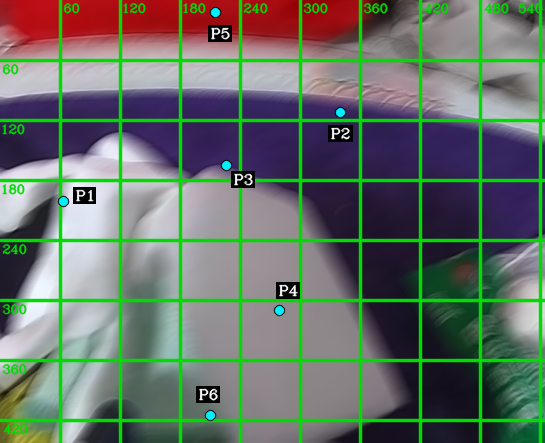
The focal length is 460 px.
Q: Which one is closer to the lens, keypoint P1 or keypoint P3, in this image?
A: The nearer one is keypoint P1.
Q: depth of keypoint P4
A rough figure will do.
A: It's 0.12 metres away.
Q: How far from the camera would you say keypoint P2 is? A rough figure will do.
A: That's 0.21 metres.
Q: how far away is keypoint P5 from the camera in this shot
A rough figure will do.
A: The camera is 0.25 metres from keypoint P5.
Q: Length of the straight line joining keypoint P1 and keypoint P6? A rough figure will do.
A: 0.08 metres or so.
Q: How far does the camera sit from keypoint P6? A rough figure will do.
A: The camera is 0.13 metres from keypoint P6.
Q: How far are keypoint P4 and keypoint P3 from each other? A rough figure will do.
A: approx 0.10 metres
